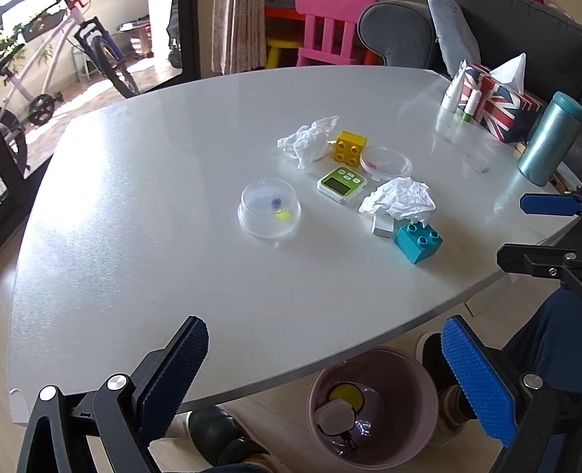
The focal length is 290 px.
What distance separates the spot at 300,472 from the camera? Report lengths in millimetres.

458

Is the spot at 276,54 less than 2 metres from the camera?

yes

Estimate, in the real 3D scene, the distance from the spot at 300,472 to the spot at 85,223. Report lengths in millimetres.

592

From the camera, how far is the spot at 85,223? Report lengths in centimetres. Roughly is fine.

27

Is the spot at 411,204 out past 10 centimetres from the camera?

yes

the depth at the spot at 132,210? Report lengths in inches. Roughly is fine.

11

